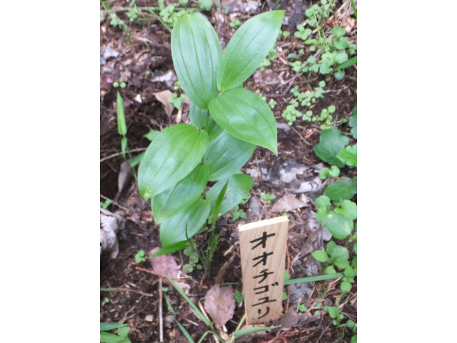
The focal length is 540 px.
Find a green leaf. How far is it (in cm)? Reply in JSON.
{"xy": [196, 57], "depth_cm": 64.2}
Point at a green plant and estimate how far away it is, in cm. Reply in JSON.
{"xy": [208, 131], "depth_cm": 68.1}
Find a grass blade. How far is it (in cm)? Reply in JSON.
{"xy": [189, 301], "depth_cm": 76.9}
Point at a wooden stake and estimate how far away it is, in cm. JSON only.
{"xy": [263, 267], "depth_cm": 68.2}
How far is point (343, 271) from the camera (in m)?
0.795
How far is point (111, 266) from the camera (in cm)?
81.6
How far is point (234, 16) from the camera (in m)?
1.010
